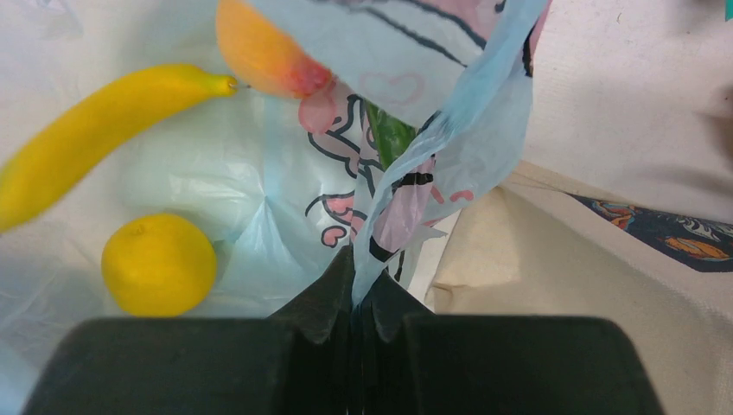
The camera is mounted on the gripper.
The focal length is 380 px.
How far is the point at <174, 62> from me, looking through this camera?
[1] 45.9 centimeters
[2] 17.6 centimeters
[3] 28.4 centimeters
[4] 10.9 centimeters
[3] 28.4 centimeters
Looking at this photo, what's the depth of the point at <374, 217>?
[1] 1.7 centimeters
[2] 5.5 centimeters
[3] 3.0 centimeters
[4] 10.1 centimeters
[4] 10.1 centimeters
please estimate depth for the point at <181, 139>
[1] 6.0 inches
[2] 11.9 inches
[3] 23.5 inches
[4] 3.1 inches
[2] 11.9 inches
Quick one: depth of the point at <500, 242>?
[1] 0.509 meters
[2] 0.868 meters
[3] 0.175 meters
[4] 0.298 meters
[4] 0.298 meters
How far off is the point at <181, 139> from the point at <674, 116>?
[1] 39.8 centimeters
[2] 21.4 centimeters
[1] 39.8 centimeters
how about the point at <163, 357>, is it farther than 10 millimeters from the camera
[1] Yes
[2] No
[1] Yes
